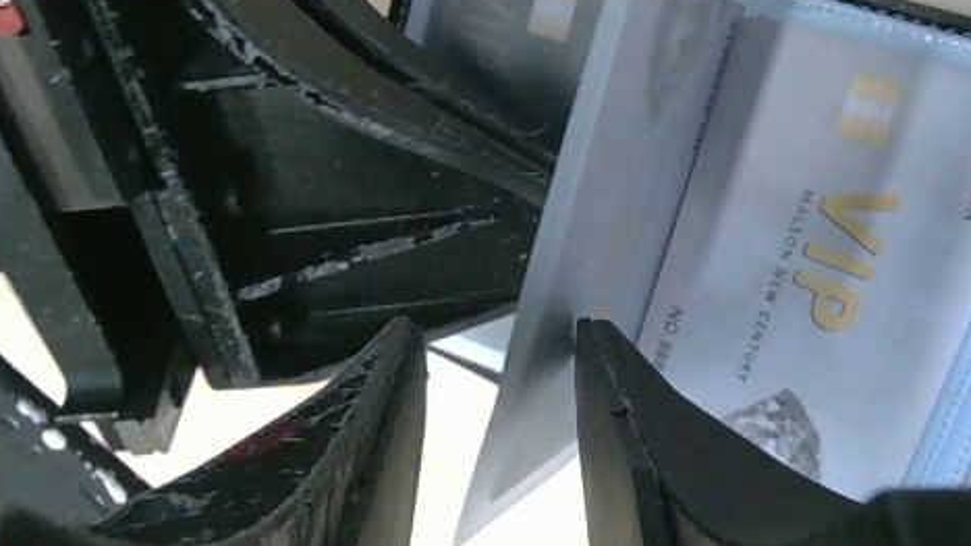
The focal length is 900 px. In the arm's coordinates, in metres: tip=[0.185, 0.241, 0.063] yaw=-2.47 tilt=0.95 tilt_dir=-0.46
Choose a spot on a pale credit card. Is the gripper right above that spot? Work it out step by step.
Pale credit card: at (872, 144)
Spot straight below the gripper: (619, 302)
Error right in the picture ≈ 0.050 m
Error up in the picture ≈ 0.032 m
Picture right, in the arm's axes = (cos(yaw), sin(yaw)) = (cos(-2.47), sin(-2.47)) = (-0.783, -0.622)
Picture up, in the arm's axes = (-sin(yaw), cos(yaw)) = (0.622, -0.783)
Move = error right * picture right + error up * picture up = 0.050 * (-0.783, -0.622) + 0.032 * (0.622, -0.783) = (-0.019, -0.056) m
Target = tip + move = (0.185, 0.241) + (-0.019, -0.056) = (0.166, 0.185) m
Distance to move = sqrt((-0.019)^2 + (-0.056)^2) = 0.059 m
Lined up (within 0.02 m)? 0.059 >= 0.02, so no
